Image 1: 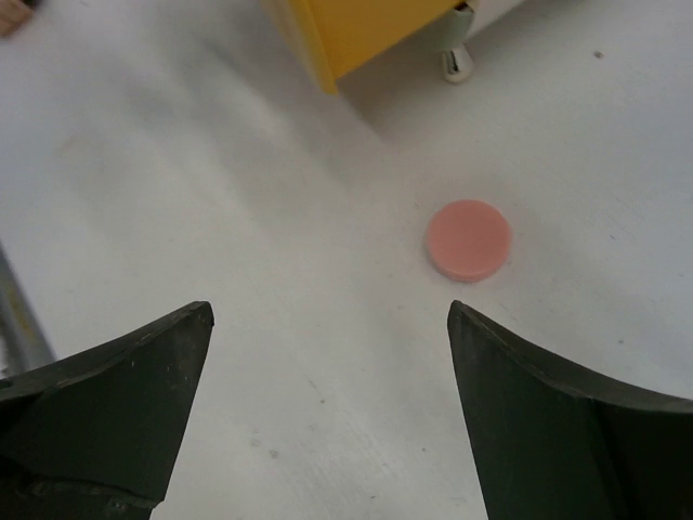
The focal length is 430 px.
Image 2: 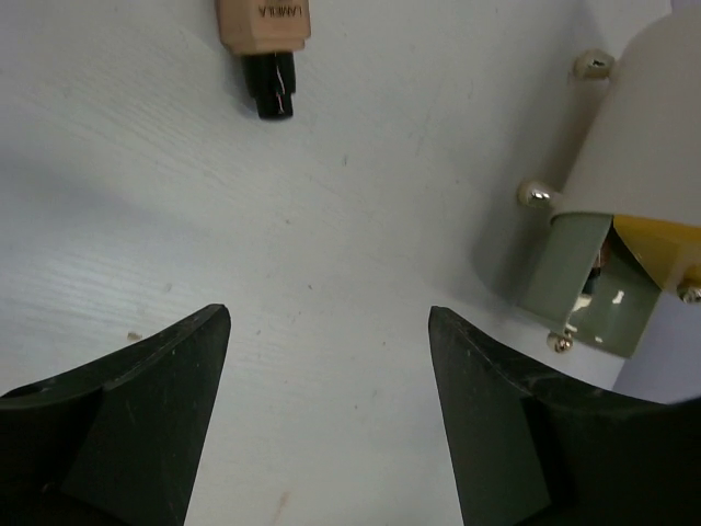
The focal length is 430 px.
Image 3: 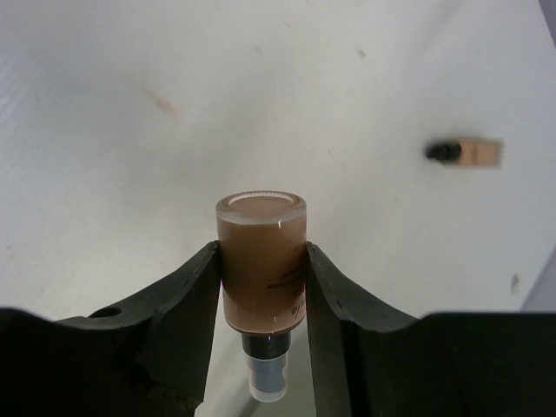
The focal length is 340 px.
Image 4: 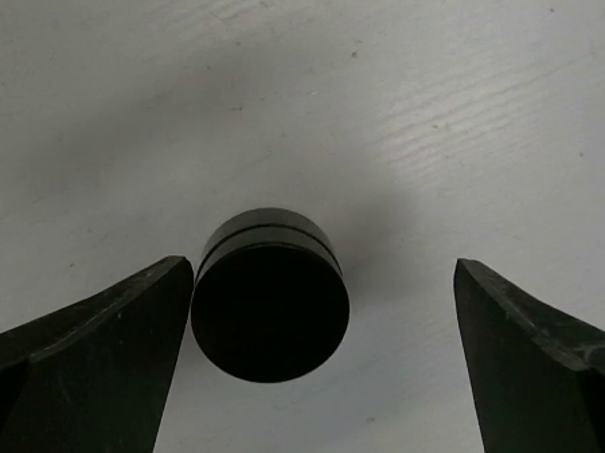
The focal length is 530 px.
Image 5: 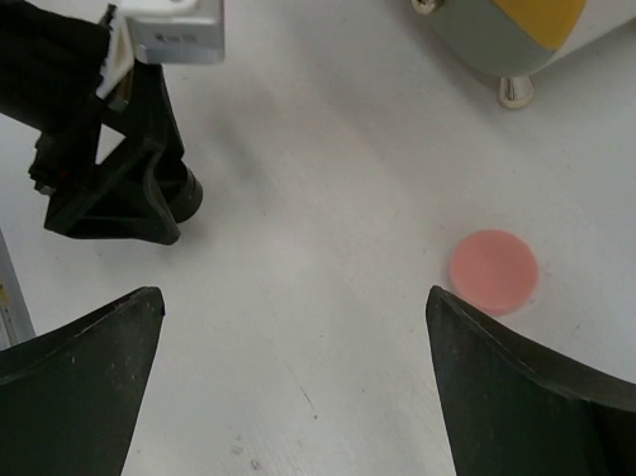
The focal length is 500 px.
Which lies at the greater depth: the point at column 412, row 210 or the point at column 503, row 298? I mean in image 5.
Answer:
point at column 412, row 210
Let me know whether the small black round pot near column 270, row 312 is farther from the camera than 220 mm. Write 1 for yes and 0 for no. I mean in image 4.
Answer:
0
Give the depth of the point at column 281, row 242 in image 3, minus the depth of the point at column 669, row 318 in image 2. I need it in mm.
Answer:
-688
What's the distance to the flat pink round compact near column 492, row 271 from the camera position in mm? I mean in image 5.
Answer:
318
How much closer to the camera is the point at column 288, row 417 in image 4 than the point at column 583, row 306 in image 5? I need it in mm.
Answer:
115
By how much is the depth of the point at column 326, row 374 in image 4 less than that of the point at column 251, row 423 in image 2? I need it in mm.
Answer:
86
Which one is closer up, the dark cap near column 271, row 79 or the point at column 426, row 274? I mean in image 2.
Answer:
dark cap near column 271, row 79
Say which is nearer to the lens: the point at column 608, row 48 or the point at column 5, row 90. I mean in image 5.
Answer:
point at column 5, row 90
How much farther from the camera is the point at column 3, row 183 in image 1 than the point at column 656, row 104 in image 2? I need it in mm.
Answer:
110
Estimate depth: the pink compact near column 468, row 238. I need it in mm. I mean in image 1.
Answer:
285
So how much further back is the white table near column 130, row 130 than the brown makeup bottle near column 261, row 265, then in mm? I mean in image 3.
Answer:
116
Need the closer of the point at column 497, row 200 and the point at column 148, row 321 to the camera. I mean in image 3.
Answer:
point at column 148, row 321
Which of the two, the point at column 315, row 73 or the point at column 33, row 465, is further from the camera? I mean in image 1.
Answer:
point at column 315, row 73
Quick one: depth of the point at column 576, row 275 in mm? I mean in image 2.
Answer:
315
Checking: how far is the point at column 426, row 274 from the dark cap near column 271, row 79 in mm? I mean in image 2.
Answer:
202
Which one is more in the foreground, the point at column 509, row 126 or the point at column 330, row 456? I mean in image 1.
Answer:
point at column 330, row 456
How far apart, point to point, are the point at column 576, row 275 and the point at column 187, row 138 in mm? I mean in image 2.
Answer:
279
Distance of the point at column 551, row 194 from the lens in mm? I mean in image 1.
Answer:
297
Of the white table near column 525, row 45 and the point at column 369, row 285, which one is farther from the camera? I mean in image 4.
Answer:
point at column 369, row 285
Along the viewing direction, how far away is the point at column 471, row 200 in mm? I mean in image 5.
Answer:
357
